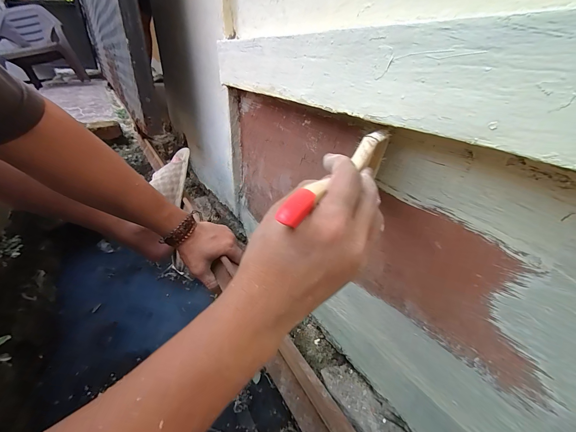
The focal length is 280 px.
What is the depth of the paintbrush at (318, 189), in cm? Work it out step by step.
Edge pixels: (278, 222), (391, 135)
Actual size across the view ≈ 10.5 cm
Size in pixels = sqrt((391 - 278)^2 + (222 - 135)^2) = 143 px
Depth = focal length * actual size / size in pixels = 280 * 10.5 / 143 = 20.6 cm
